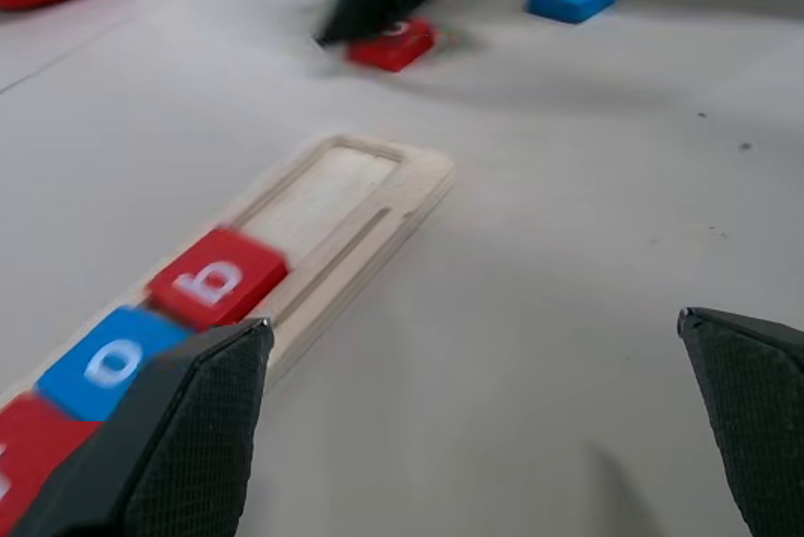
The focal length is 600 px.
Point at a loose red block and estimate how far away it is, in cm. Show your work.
Pixel: (391, 44)
Opposite edges: (356, 65), (435, 31)
Apparent size = √((435 - 356)² + (65 - 31)²) = 86 px
Actual size ≈ 3.7 cm
Depth = focal length · actual size / apparent size = 600 · 3.7 / 86 = 25.8 cm
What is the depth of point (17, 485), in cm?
12.9
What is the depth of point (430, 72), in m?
0.25
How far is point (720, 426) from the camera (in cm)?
9.0
